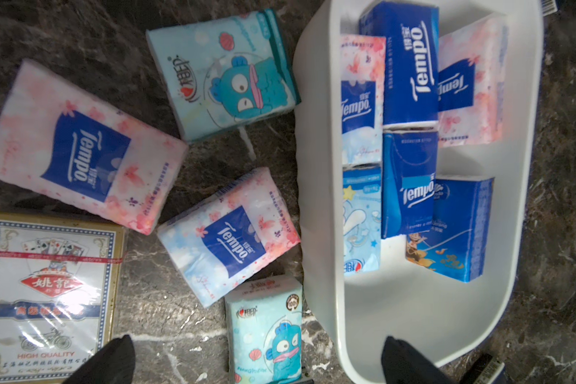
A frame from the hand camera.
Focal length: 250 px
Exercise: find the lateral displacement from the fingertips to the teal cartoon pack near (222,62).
left: 2.2cm
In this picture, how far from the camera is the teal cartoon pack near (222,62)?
13.0cm
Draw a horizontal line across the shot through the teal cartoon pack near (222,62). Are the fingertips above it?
no
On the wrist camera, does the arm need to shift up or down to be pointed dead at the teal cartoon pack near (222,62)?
up
